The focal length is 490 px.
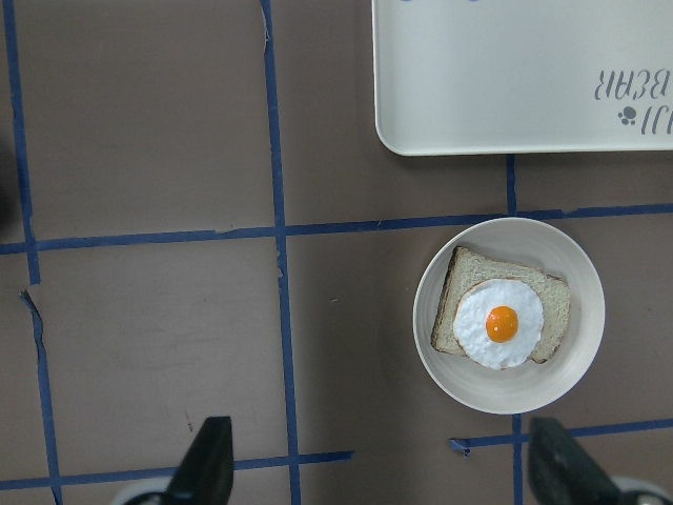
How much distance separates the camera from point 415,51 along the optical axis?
1.587 feet

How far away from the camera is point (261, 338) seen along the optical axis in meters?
0.493

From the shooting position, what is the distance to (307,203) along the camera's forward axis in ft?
1.600

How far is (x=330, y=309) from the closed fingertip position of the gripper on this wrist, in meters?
0.337

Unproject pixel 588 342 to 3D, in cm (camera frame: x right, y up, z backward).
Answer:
(25.5, -9.0, -49.8)

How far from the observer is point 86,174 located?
0.468m

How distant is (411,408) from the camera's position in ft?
1.678

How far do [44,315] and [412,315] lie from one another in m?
0.364

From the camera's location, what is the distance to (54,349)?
1.565 ft

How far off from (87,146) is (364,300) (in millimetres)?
308

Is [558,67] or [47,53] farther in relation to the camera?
[558,67]

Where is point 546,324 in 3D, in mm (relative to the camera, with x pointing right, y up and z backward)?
(211, -72, -498)

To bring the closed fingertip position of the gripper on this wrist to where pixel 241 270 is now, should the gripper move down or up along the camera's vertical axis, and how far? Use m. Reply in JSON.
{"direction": "up", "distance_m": 0.041}

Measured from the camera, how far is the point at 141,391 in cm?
48.7

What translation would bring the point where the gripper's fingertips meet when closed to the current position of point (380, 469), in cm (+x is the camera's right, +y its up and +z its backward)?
(3.0, -16.9, -35.3)

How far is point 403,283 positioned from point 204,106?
0.864 ft

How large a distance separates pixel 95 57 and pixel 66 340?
0.274m

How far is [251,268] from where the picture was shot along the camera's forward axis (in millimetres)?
487

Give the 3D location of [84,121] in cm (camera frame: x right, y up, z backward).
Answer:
(-24.3, 12.7, -46.5)

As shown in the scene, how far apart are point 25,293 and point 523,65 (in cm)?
54.1

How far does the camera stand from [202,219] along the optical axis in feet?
1.576

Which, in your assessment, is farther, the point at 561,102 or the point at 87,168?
the point at 561,102

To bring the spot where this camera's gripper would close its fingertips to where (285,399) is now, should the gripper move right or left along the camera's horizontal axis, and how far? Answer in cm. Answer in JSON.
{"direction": "left", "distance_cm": 6.8}

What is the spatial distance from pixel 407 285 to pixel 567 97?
253mm
